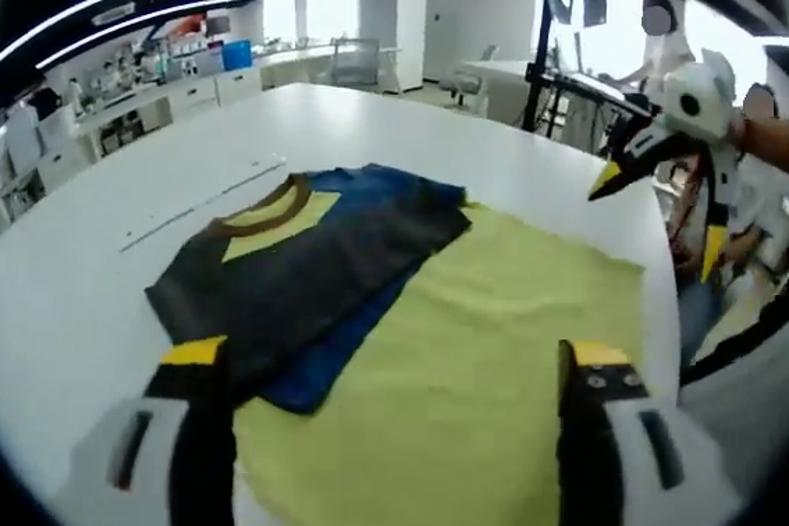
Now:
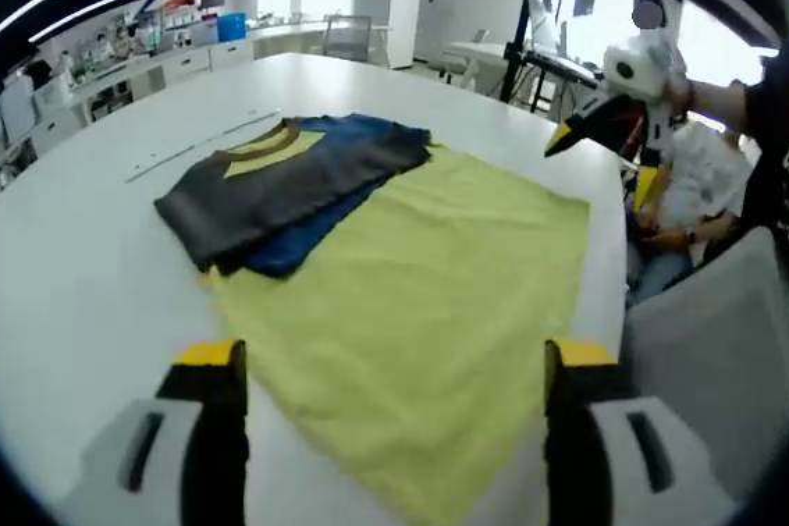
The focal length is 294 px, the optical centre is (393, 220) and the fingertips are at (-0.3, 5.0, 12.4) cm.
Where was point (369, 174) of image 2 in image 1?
[399, 259]
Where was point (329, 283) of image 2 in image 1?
[361, 423]
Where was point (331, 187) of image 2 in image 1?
[354, 280]
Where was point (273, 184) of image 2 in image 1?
[282, 275]
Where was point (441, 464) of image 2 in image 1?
out of view
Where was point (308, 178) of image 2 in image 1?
[324, 266]
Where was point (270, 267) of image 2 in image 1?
[289, 406]
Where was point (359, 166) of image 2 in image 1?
[386, 246]
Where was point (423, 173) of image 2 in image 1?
[461, 249]
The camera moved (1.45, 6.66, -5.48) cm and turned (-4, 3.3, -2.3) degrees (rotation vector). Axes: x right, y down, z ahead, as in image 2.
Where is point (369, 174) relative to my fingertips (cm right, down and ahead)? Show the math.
In image 1: (399, 259)
Lens distortion: small
Without the rotation = (399, 259) rotated by (4, -3.3, 2.3) degrees = (381, 238)
Disparity in y = 238 - 174 = 64 px
Pixels from centre = 238 - 220 = 18 px
Depth = (focal length × move down - pixels from centre × move ahead) / disparity = (294 × 6.66 - 18 × (-5.48)) / 64 = (1958.04 - (-98.64)) / 64 = 2056.68 / 64 = 32.1 cm
Right of the camera = (x - centre x) × depth / focal length = (369 - 393) × 32.1 / 294 = -2.6 cm
Down from the camera = (y - centre y) × depth / focal length = (174 - 220) × 32.1 / 294 = -5.0 cm
From the fingertips = (right, down, depth) - fingertips = (-2.6, -5.0, 32.1) - (-0.3, 5.0, 12.4) = (-2.3, -10.0, 19.7) cm
Between the fingers? no
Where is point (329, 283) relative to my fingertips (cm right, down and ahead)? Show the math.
In image 1: (361, 423)
Lens distortion: too large to triangulate
Depth ≈ 21.3 cm
Right of the camera ≈ -4.8 cm
Down from the camera ≈ 4.7 cm
From the fingertips = (right, down, depth) - fingertips = (-4.8, 4.7, 21.3) - (-0.3, 5.0, 12.4) = (-4.5, -0.3, 8.9) cm
Between the fingers? no
